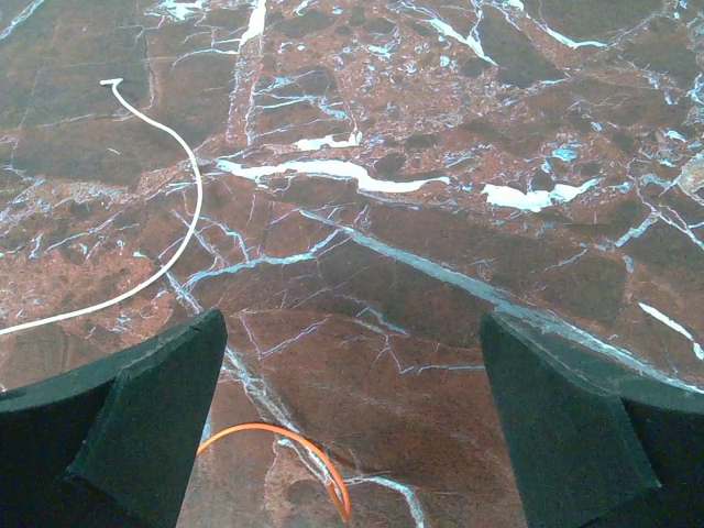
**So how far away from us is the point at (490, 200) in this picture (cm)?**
21.4 centimeters

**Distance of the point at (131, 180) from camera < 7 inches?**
no

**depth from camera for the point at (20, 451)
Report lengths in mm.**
60 millimeters

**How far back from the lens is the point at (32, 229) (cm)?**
23.2 centimeters

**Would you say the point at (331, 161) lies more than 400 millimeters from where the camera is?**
no

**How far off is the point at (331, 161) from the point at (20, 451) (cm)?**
19.3 centimeters

